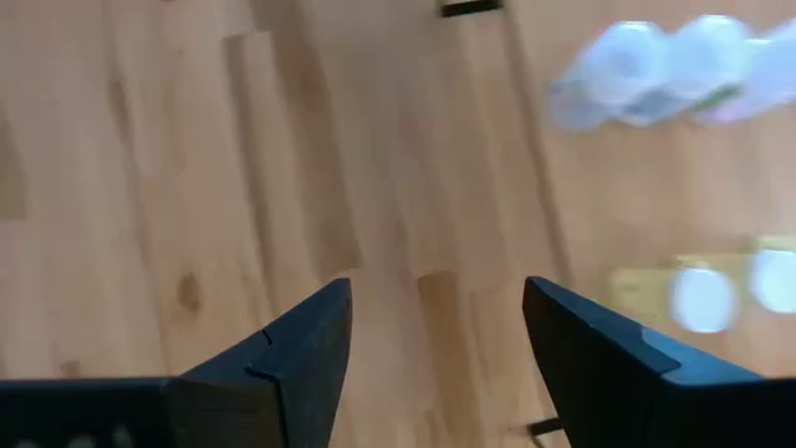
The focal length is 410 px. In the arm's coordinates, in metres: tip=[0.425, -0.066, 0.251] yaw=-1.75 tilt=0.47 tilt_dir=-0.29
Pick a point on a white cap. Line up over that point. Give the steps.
White cap: pixel (703, 304)
Where the gripper would land: (402, 276)
Offset right in the picture ~ 0.278 m
Offset up in the picture ~ -0.027 m
Picture right, in the arm's axes = (cos(yaw), sin(yaw)) = (cos(-1.75), sin(-1.75)) = (-0.178, -0.984)
Picture up, in the arm's axes = (-sin(yaw), cos(yaw)) = (0.984, -0.178)
Move = offset right * picture right + offset up * picture up = 0.278 * (-0.178, -0.984) + (-0.027) * (0.984, -0.178) = (-0.076, -0.269) m
Goal = tip + move = (0.425, -0.066) + (-0.076, -0.269) = (0.349, -0.335) m
Length of the move = sqrt((-0.076)**2 + (-0.269)**2) = 0.280 m
Lined up to begin with (within 0.02 m)? 0.280 >= 0.02, so no
